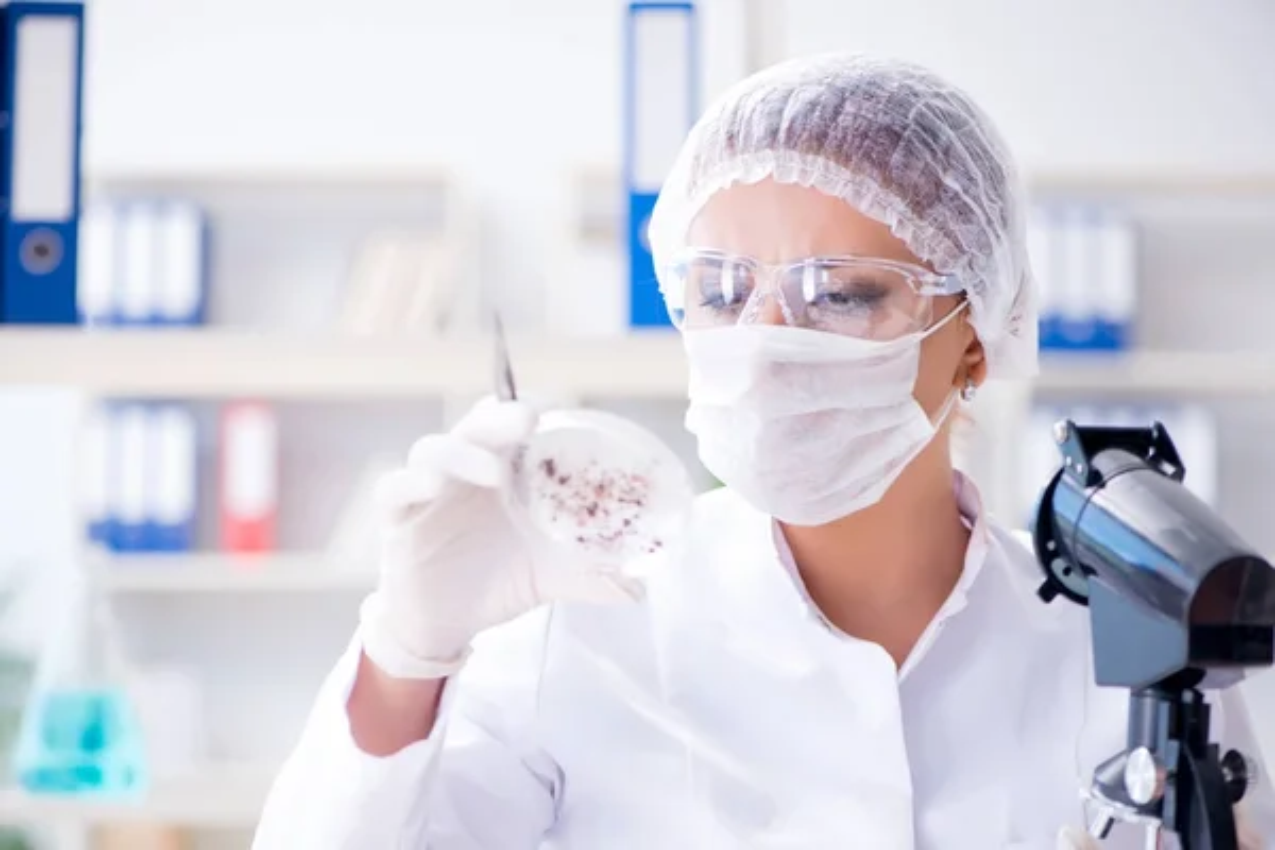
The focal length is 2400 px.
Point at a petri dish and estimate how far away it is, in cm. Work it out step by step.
Location: (600, 489)
Edges: (515, 460), (685, 517)
Size in pixels = √((685 − 515)² + (517 − 460)²) = 179 px
Actual size ≈ 8.8 cm
Depth = focal length × actual size ÷ size in pixels = 2400 × 8.8 ÷ 179 = 118.0 cm
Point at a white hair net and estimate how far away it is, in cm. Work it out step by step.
Location: (878, 177)
Edges: (712, 105), (1023, 245)
Size in pixels = √((1023 − 712)² + (245 − 105)²) = 341 px
Actual size ≈ 19.7 cm
Depth = focal length × actual size ÷ size in pixels = 2400 × 19.7 ÷ 341 = 138.7 cm
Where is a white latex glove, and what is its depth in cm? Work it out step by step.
Location: (462, 549)
Edges: (423, 676), (504, 402)
Size in pixels = √((504 − 423)² + (676 − 402)²) = 286 px
Actual size ≈ 14.0 cm
Depth = focal length × actual size ÷ size in pixels = 2400 × 14.0 ÷ 286 = 117.5 cm
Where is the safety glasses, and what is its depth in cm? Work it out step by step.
Location: (804, 294)
Edges: (664, 287), (963, 290)
Size in pixels = √((963 − 664)² + (290 − 287)²) = 299 px
Actual size ≈ 16.8 cm
Depth = focal length × actual size ÷ size in pixels = 2400 × 16.8 ÷ 299 = 134.8 cm
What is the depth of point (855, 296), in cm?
134.4
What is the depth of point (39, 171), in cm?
170.8
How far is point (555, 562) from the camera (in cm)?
117.7
